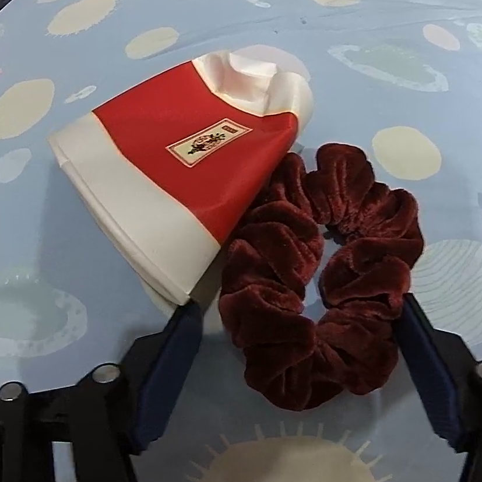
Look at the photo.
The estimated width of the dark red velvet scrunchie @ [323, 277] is 5.6 cm.
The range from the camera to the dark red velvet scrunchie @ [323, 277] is 12.0 cm.
